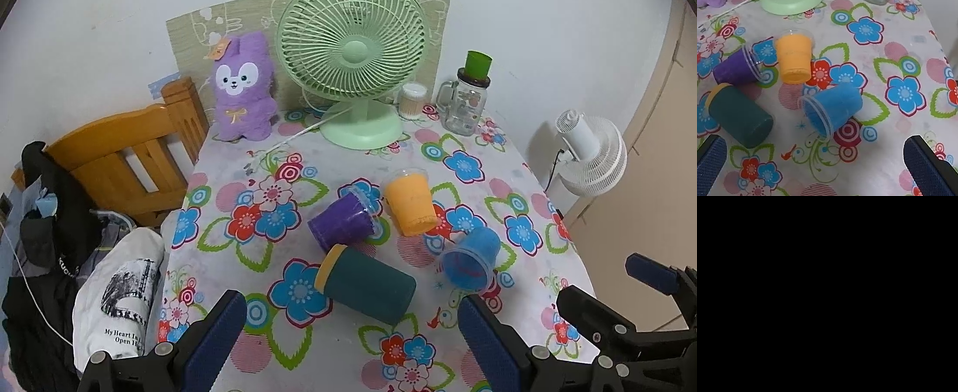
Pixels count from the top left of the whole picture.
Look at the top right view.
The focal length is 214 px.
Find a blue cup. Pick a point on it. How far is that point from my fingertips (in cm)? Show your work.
Where the fingertips would meet: at (816, 135), depth ≈ 12.9 cm
Blue cup: at (832, 107), depth ≈ 29.1 cm
Forward = object depth − fingertip depth = 29.1 − 12.9 = 16.2 cm
Right of the fingertips ≈ 2.3 cm
Down from the fingertips ≈ 0.8 cm
Straight-line distance = √(forward² + right² + down²) = √(16.2² + 2.3² + 0.8²) = 16.4 cm
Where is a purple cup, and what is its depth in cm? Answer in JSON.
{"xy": [738, 70], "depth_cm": 35.1}
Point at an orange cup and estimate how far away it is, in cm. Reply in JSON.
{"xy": [794, 59], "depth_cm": 35.6}
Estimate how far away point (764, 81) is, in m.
0.402
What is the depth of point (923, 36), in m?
0.450
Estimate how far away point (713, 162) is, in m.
0.094
